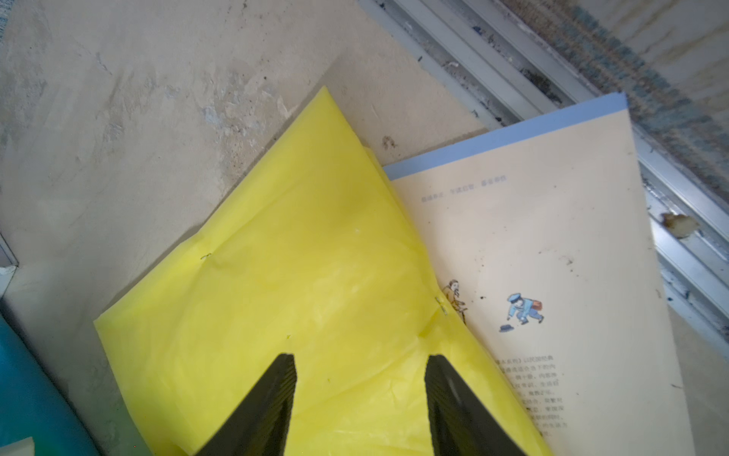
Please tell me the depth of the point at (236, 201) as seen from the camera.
7.6 inches
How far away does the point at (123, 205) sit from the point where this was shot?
9.2 inches
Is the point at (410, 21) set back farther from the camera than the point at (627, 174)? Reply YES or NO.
YES
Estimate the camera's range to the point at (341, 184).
6.4 inches
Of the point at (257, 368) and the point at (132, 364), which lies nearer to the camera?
the point at (257, 368)
